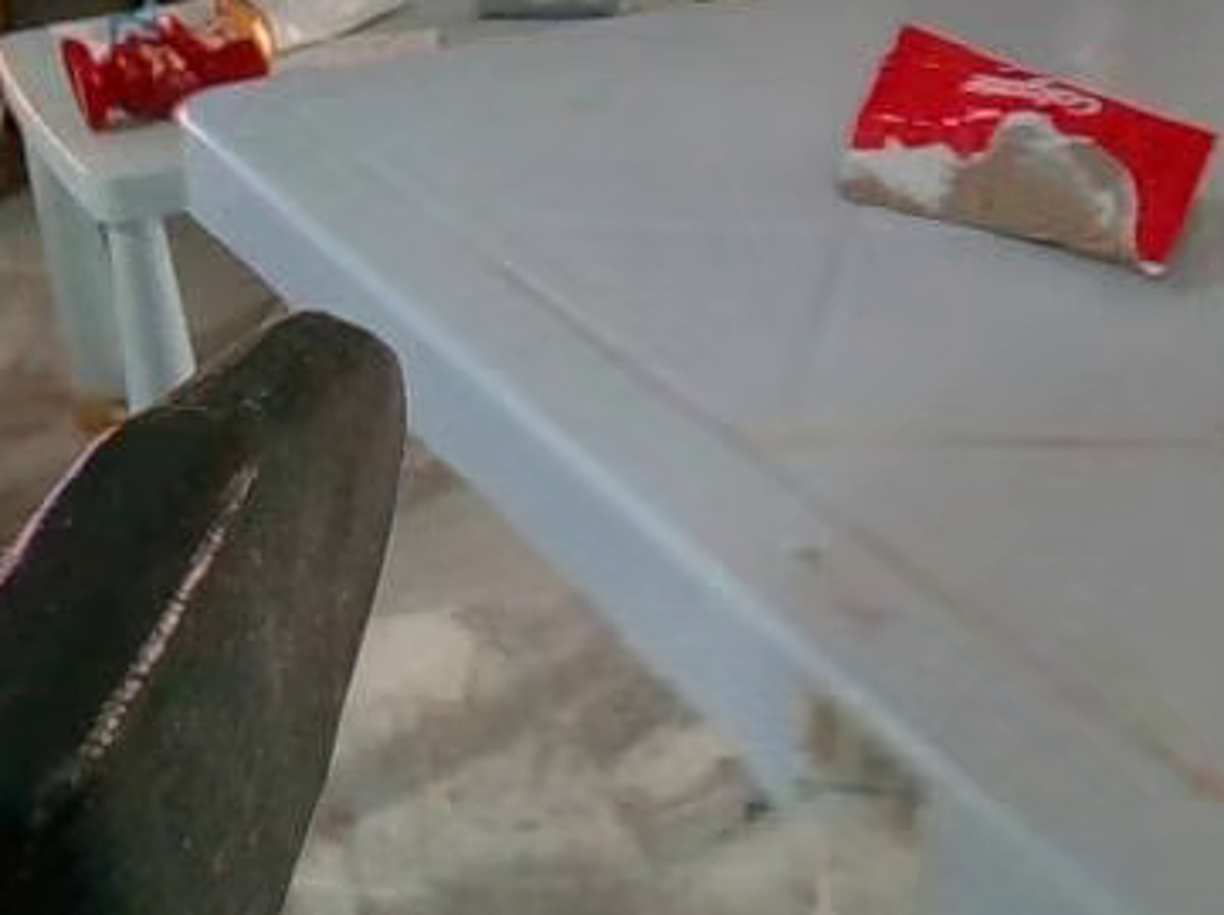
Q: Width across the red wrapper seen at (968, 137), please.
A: 4.8cm or so.
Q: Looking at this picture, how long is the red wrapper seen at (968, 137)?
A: 10.5cm.
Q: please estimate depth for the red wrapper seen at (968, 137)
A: Looks like 41.5cm.
